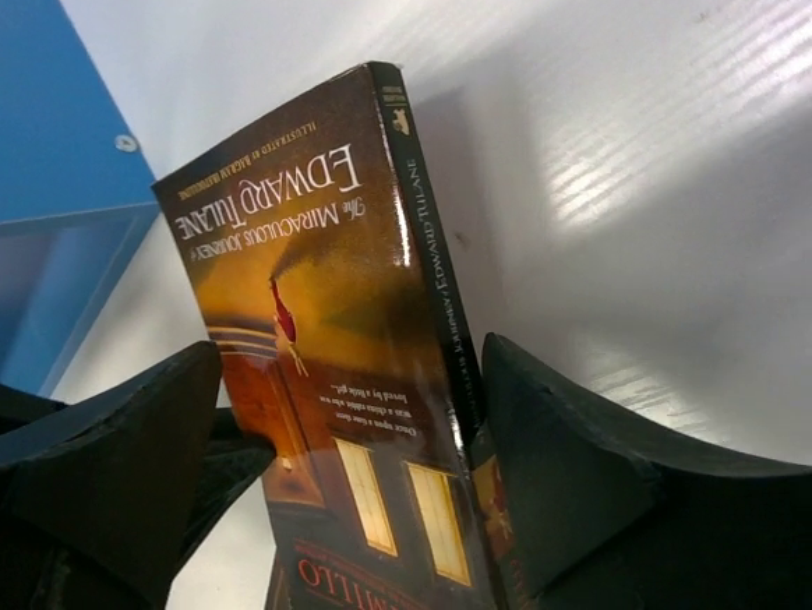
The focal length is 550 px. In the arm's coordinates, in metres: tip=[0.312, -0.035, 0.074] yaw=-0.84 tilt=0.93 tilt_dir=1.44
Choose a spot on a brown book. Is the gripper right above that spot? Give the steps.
Brown book: at (304, 222)
Where the gripper would land: (356, 347)
Gap right in the picture ~ -0.014 m
Gap up in the picture ~ 0.034 m
Picture right, in the arm's axes = (cos(yaw), sin(yaw)) = (cos(-0.84), sin(-0.84)) = (0.667, -0.745)
Picture up, in the arm's axes = (-sin(yaw), cos(yaw)) = (0.745, 0.667)
Move = gap right * picture right + gap up * picture up = -0.014 * (0.667, -0.745) + 0.034 * (0.745, 0.667) = (0.016, 0.033) m
Goal = tip + move = (0.312, -0.035) + (0.016, 0.033) = (0.328, -0.002) m
Length of the move = sqrt(0.016**2 + 0.033**2) = 0.037 m
Lined up (within 0.02 m)? 0.037 >= 0.02, so no
